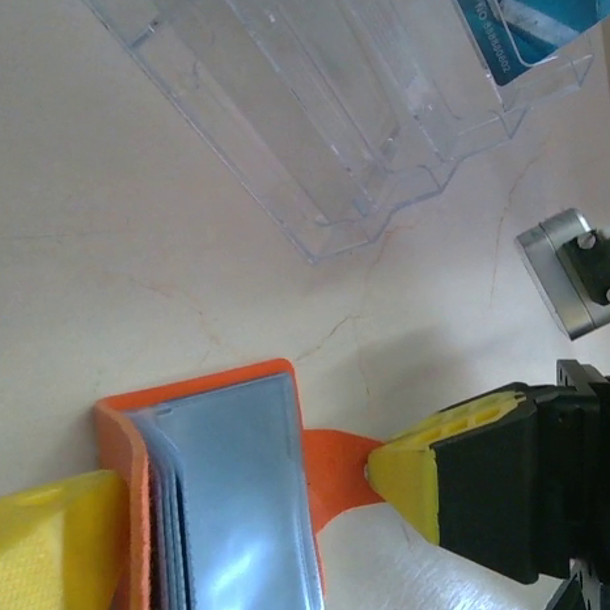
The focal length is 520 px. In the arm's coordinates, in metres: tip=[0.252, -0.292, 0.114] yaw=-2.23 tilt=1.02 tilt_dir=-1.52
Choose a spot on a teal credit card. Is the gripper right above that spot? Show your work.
Teal credit card: pixel (519, 29)
Where the gripper would land: (162, 456)
Gap right in the picture: about 0.091 m
Gap up in the picture: about 0.147 m
Picture right, in the arm's axes = (cos(yaw), sin(yaw)) = (cos(-2.23), sin(-2.23)) = (-0.612, -0.790)
Picture up, in the arm's axes = (-sin(yaw), cos(yaw)) = (0.790, -0.612)
Move = gap right * picture right + gap up * picture up = 0.091 * (-0.612, -0.790) + 0.147 * (0.790, -0.612) = (0.060, -0.162) m
Target = tip + move = (0.252, -0.292) + (0.060, -0.162) = (0.312, -0.454) m
Length of the move = sqrt(0.060^2 + (-0.162)^2) = 0.173 m
Lined up (within 0.02 m)? 0.173 >= 0.02, so no
